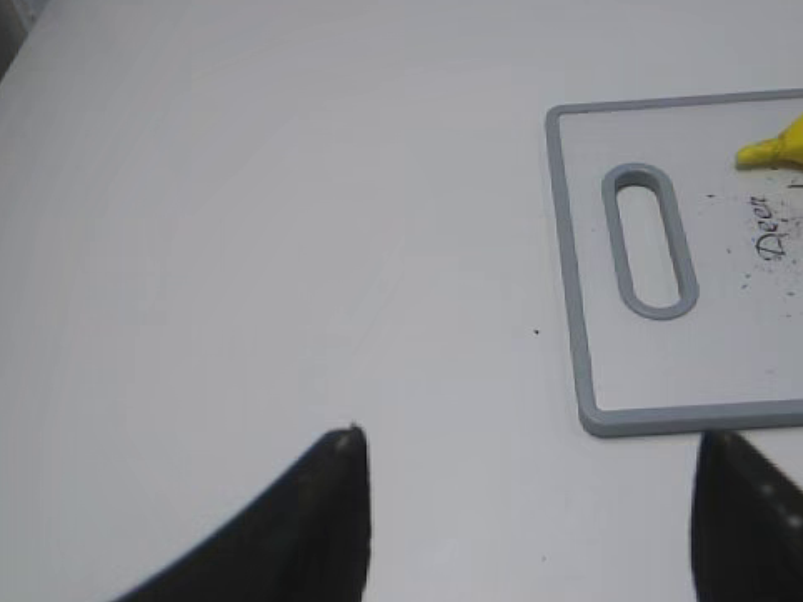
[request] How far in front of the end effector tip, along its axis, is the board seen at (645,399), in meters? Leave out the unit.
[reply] 0.228
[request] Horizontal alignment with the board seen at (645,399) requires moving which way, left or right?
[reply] right
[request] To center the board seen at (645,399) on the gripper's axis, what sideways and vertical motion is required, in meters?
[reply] right by 0.055, then down by 0.111
